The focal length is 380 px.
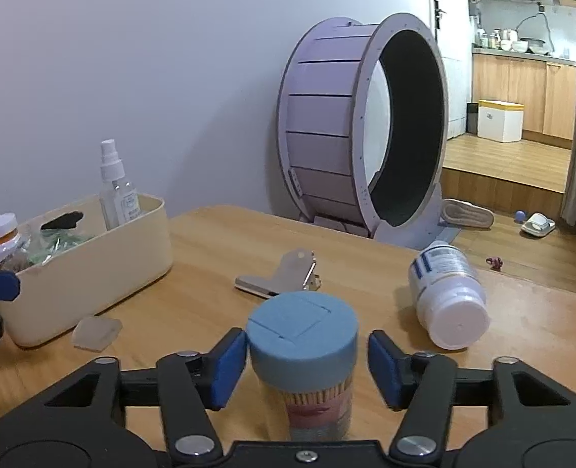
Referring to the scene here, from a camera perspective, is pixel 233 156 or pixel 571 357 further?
pixel 233 156

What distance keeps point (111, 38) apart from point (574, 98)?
3.251 metres

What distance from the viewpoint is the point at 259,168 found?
129.7 centimetres

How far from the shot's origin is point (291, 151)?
1.157 meters

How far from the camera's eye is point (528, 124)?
8.923ft

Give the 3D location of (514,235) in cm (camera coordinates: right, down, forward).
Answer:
(103.1, -0.3, 150.7)

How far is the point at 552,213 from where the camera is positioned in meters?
1.576

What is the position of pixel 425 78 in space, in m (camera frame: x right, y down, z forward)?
(0.569, -0.662, 1.426)

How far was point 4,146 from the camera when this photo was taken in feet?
2.177

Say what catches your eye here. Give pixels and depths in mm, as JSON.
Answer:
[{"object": "metal clip", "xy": [281, 277], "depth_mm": 317}, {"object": "toothpick jar", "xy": [303, 345], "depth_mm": 125}, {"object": "cream bin", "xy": [93, 275], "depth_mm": 289}, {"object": "white bottle", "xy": [445, 295], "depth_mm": 228}, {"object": "purple wheel", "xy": [361, 138], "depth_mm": 993}]

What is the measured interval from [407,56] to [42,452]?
159.7cm

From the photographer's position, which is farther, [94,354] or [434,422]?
[94,354]

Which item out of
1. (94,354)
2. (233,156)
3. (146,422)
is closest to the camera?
(146,422)

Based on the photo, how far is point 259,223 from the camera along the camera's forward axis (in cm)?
47.3

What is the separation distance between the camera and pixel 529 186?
5.412 ft

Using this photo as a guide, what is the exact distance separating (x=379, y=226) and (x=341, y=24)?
741 mm

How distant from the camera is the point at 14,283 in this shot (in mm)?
186

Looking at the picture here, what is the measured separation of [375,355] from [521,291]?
0.244m
